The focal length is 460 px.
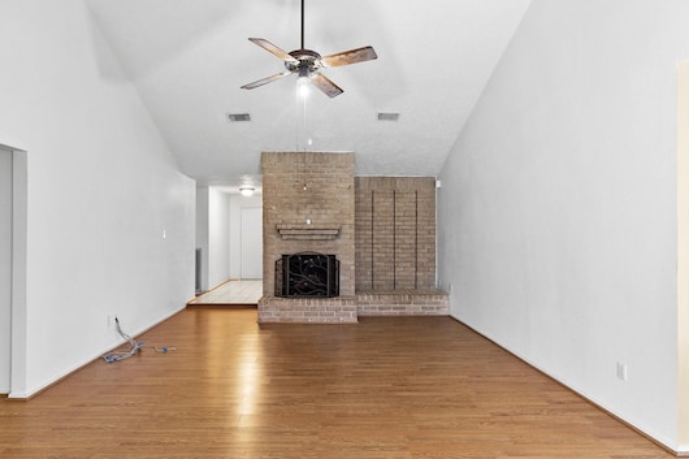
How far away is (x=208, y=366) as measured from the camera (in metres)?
4.28

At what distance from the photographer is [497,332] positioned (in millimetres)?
5168

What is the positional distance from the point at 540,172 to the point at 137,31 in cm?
416

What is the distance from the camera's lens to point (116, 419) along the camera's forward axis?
9.81ft

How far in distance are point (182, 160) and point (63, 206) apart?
3.27 metres

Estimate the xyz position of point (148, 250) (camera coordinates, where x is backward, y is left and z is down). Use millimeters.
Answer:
(-5883, 2545, 271)

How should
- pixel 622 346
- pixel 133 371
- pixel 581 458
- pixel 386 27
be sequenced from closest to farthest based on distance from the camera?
pixel 581 458 < pixel 622 346 < pixel 133 371 < pixel 386 27

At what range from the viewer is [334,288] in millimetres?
7113

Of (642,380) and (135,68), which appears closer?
(642,380)

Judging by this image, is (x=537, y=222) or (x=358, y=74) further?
(x=358, y=74)

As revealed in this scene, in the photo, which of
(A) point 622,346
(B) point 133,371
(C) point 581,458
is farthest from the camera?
(B) point 133,371

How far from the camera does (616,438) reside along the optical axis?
9.26 ft

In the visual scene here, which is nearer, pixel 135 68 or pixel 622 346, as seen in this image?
pixel 622 346

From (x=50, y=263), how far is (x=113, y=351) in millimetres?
1422

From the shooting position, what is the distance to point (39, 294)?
3.53 m

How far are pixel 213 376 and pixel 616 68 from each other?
3.84 m

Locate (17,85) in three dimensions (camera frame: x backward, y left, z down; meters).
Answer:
(-3.31, 2.41, -1.06)

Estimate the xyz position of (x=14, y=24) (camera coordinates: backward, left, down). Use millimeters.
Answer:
(-3277, 2397, -1493)

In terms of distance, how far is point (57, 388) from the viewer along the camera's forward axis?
141 inches

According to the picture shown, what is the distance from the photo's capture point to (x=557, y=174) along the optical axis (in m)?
3.88

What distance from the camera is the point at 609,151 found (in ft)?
10.5

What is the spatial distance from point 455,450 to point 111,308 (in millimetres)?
3787

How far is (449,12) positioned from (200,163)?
4.22m
